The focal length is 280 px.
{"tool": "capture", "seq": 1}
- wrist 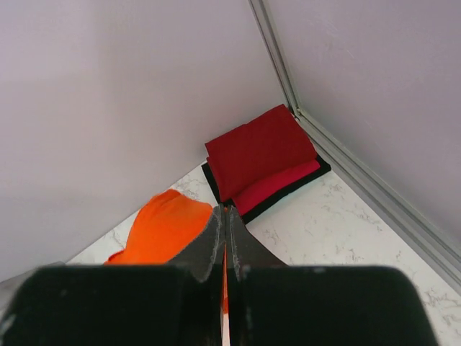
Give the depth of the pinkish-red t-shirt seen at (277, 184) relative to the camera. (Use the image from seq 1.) Somewhere near 65.6 cm.
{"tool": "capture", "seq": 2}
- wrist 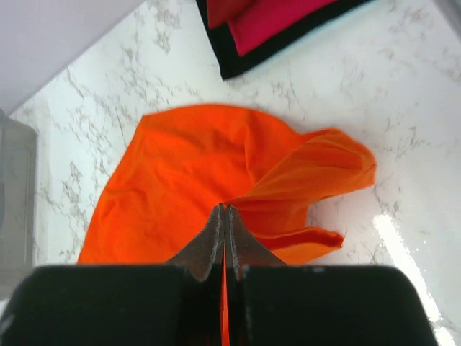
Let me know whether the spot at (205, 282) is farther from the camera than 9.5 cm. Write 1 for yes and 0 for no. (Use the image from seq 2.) 0
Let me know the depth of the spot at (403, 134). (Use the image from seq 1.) The spot at (403, 134) sits about 45.6 cm away.
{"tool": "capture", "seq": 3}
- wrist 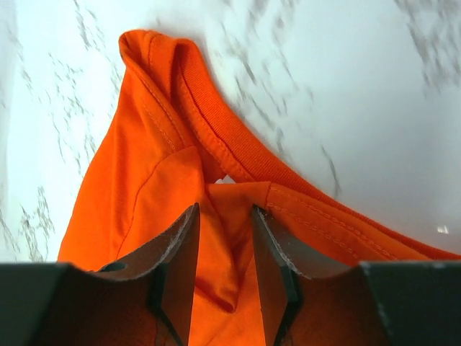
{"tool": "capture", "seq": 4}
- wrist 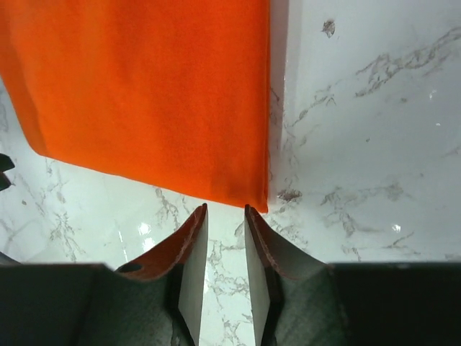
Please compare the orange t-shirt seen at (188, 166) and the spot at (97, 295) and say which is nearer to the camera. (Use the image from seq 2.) I'd say the spot at (97, 295).
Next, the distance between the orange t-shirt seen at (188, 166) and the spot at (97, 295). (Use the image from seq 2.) Straight line: 40.8 cm.
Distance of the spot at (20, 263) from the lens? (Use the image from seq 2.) 61.3 cm.
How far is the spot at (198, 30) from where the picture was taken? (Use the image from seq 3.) The camera is 16.3 cm from the spot at (198, 30).
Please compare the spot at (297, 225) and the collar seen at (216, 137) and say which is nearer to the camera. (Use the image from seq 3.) The spot at (297, 225) is closest.
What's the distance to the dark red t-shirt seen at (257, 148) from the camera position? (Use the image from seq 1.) It's 71.0 cm away.
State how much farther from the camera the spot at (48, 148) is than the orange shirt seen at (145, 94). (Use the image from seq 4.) The gap is 7.2 cm.
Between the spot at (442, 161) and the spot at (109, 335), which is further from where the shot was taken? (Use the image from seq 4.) It would be the spot at (442, 161).
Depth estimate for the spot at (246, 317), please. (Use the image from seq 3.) Close to 14.7 cm.
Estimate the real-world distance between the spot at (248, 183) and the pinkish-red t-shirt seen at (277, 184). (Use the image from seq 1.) Estimated: 6.7 cm.
